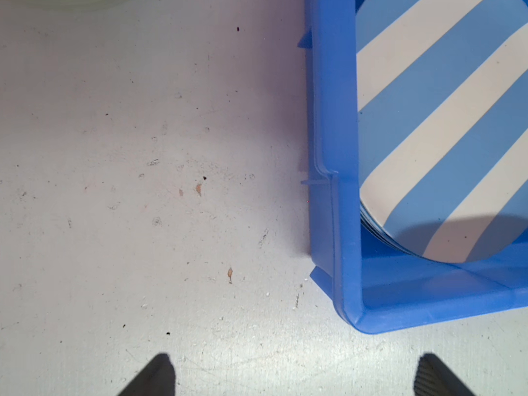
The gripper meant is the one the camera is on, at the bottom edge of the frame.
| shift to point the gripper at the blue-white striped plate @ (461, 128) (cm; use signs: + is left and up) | [-12, +2] |
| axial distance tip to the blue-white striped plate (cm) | 17 |
